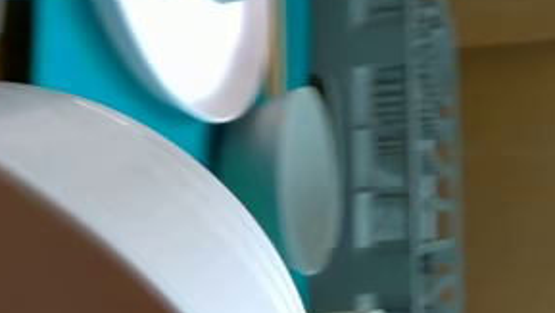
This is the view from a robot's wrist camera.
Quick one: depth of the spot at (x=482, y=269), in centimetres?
107 cm.

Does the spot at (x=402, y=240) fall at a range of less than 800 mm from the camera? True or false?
True.

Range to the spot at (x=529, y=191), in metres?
1.06 m.

